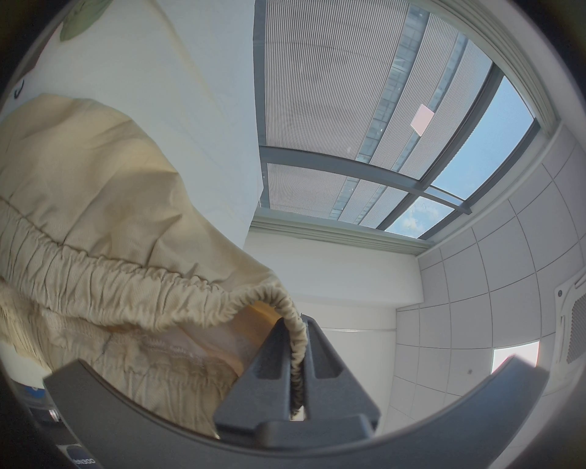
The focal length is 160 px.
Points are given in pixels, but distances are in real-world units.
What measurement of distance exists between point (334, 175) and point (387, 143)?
54.8 centimetres

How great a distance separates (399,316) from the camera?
7.772ft

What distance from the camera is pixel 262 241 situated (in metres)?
2.14

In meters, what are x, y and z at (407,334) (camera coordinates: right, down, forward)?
(1.974, 1.717, 2.064)

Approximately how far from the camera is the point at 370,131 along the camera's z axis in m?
1.04

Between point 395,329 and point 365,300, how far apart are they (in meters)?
1.30

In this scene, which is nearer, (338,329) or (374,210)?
(374,210)

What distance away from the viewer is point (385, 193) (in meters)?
1.49

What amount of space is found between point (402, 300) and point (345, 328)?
100.0 centimetres

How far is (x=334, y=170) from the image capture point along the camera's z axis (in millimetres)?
1287

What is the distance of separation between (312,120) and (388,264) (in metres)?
2.18

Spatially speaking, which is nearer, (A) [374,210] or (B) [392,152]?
(B) [392,152]

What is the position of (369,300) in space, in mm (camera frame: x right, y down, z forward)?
(1049, 899, 1935)

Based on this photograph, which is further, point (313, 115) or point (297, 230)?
point (297, 230)

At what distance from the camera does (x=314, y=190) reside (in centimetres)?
159.0

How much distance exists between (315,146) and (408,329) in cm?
309.1

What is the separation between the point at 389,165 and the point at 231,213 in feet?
4.68

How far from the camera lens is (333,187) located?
152.5 centimetres

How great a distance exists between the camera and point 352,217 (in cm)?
190.5

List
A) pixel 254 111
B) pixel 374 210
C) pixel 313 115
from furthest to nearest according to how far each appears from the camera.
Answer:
1. pixel 374 210
2. pixel 313 115
3. pixel 254 111

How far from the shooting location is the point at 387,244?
6.816 ft

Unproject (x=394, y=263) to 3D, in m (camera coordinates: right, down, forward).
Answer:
(1.578, 0.447, 2.182)

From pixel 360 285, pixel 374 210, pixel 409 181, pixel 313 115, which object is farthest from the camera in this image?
pixel 360 285
